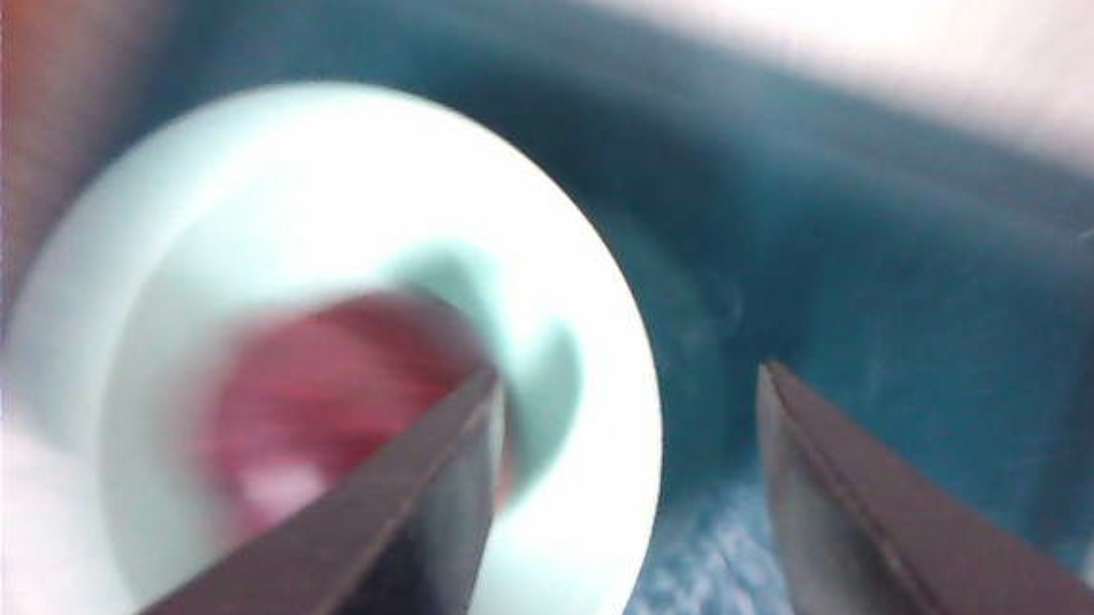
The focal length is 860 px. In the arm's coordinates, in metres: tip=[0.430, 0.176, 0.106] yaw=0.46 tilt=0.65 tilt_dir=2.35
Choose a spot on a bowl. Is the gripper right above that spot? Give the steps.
Bowl: pixel (590, 365)
Spot straight below the gripper: (707, 398)
Gap right in the picture ≈ -0.022 m
Gap up in the picture ≈ 0.007 m
Picture right, in the arm's axes = (cos(yaw), sin(yaw)) = (cos(0.46), sin(0.46)) = (0.896, 0.444)
Picture up, in the arm's axes = (-sin(yaw), cos(yaw)) = (-0.444, 0.896)
Move = gap right × picture right + gap up × picture up = -0.022 × (0.896, 0.444) + 0.007 × (-0.444, 0.896) = (-0.023, -0.003) m
Goal = tip + move = (0.430, 0.176) + (-0.023, -0.003) = (0.407, 0.173) m
Distance to move = √((-0.023)² + (-0.003)²) = 0.023 m
Lined up (within 0.02 m)? 0.023 ≥ 0.02, so no
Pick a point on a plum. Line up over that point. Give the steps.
Plum: pixel (315, 411)
Spot straight below the gripper: (707, 398)
Gap right in the picture ≈ -0.075 m
Gap up in the picture ≈ -0.003 m
Picture right, in the arm's axes = (cos(yaw), sin(yaw)) = (cos(0.46), sin(0.46)) = (0.896, 0.444)
Picture up, in the arm's axes = (-sin(yaw), cos(yaw)) = (-0.444, 0.896)
Move = gap right × picture right + gap up × picture up = -0.075 × (0.896, 0.444) + (-0.003) × (-0.444, 0.896) = (-0.066, -0.036) m
Goal = tip + move = (0.430, 0.176) + (-0.066, -0.036) = (0.364, 0.140) m
Distance to move = √((-0.066)² + (-0.036)²) = 0.075 m
Lined up before the move (within 0.02 m)? 0.075 ≥ 0.02, so no
